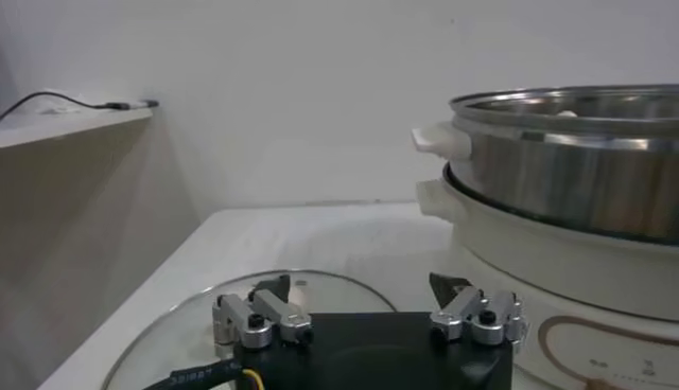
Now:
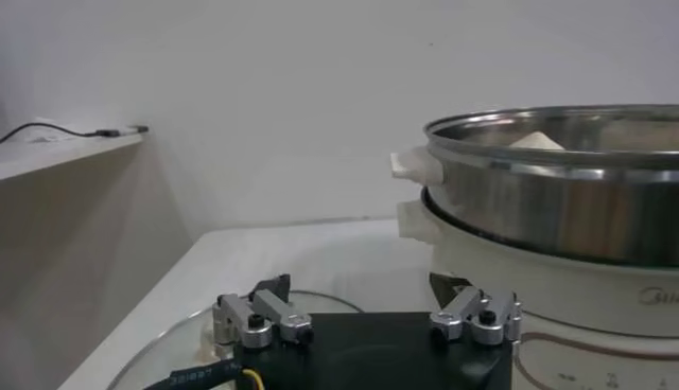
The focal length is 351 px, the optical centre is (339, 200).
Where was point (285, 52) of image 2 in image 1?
[301, 26]
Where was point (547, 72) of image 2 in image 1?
[573, 54]
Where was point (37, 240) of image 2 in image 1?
[46, 214]
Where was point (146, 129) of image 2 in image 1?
[157, 104]
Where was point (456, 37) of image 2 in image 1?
[479, 14]
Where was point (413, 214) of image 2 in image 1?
[434, 192]
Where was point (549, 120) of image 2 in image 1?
[580, 100]
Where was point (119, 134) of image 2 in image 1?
[129, 107]
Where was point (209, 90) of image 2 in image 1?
[221, 65]
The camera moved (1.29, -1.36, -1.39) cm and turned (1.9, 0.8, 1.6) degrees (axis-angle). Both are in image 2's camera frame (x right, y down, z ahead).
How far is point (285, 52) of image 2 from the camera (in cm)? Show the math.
Same point in image 1: (301, 26)
Lens distortion: small
Without the rotation = (301, 26) rotated by (-1.9, -0.8, -1.6) degrees = (292, 41)
Shift in y = 41 − 52 = -11 px
Pixels from centre = 41 − 200 = -159 px
Depth = (focal length × move down − pixels from centre × move ahead) ÷ shift = (351 × (-1.36) − (-159) × (-1.39)) ÷ (-11) = (-477.36 − 221.01) ÷ (-11) = -698.37 ÷ (-11) = 63.5 cm
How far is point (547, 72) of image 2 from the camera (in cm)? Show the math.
Same point in image 1: (573, 54)
Lens distortion: small
Without the rotation = (573, 54) rotated by (-1.9, -0.8, -1.6) degrees = (559, 62)
Shift in x = 559 − 547 = 12 px
Pixels from centre = 559 − 339 = 220 px
Depth = (focal length × move right − pixels from centre × move ahead) ÷ shift = (351 × 1.29 − 220 × (-1.39)) ÷ 12 = (452.79 − (-305.8)) ÷ 12 = 758.59 ÷ 12 = 63.2 cm
